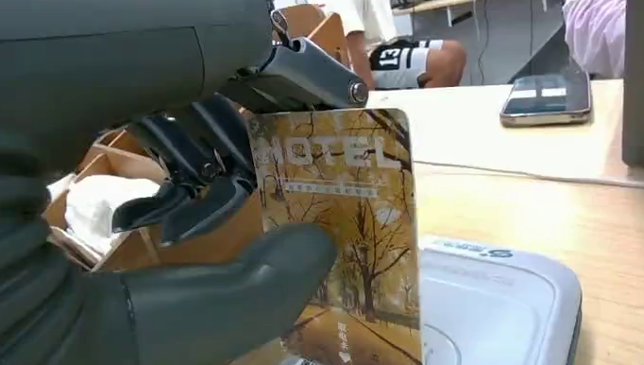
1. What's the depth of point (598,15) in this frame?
482 millimetres
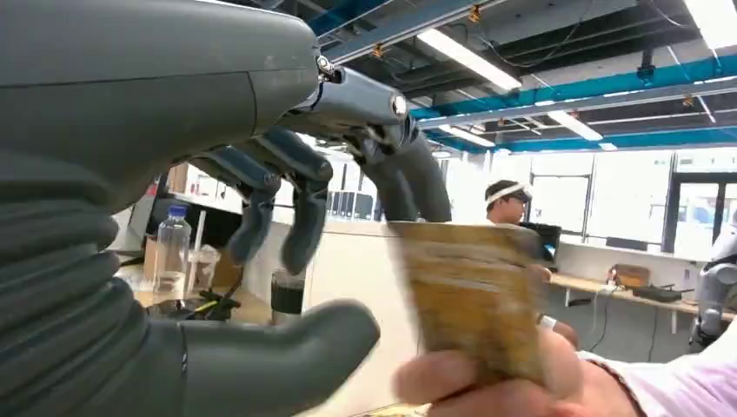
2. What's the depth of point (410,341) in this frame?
492 millimetres
